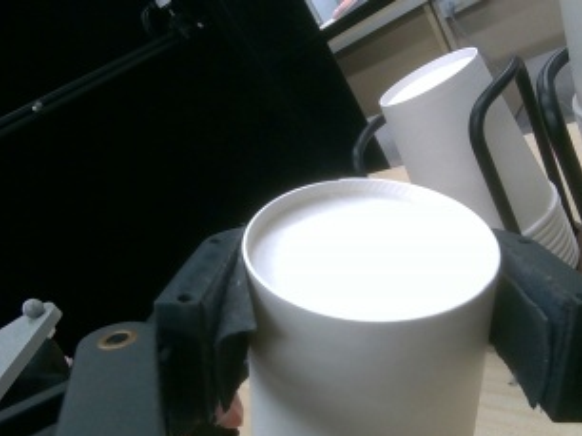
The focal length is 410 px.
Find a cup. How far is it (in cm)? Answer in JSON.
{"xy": [373, 256], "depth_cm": 8.6}
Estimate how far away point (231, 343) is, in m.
0.07
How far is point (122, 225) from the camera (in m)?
1.25
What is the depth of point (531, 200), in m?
0.21
